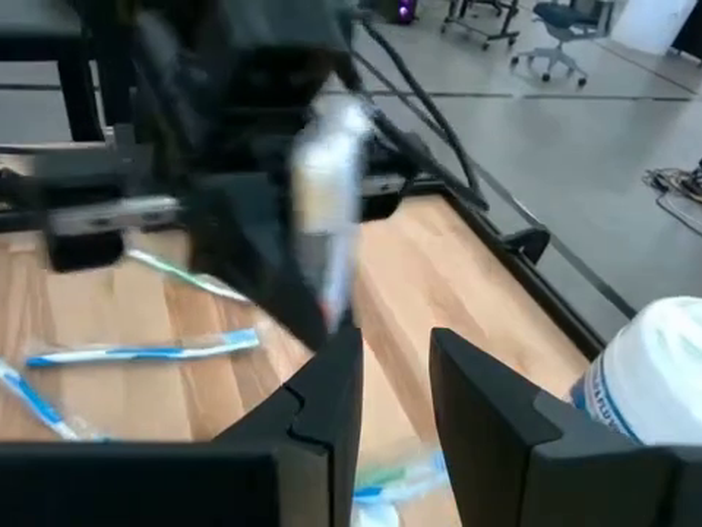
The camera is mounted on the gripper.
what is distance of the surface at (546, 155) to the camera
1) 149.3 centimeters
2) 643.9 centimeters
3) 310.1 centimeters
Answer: 3) 310.1 centimeters
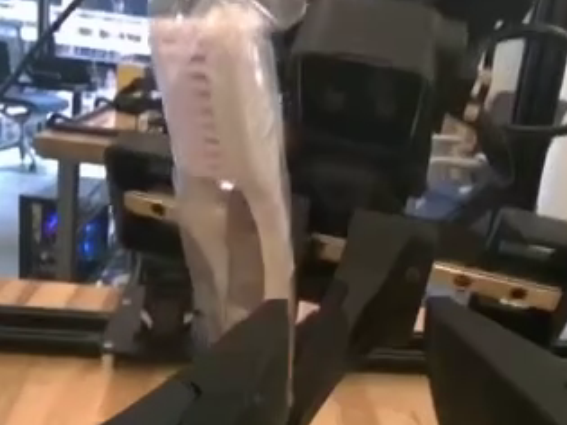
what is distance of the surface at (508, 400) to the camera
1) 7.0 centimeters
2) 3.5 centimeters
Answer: 1) 7.0 centimeters
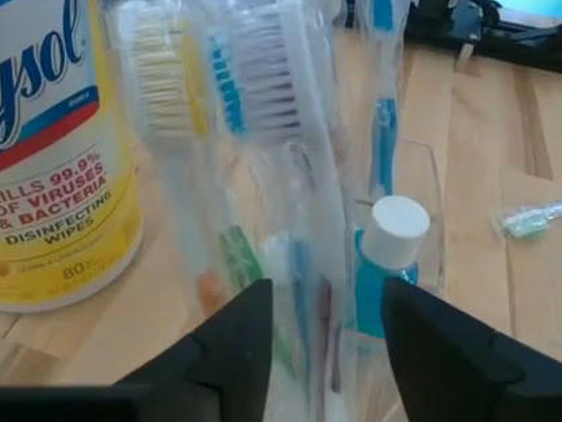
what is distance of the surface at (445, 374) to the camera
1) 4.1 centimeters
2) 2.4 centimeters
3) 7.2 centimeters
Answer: 3) 7.2 centimeters
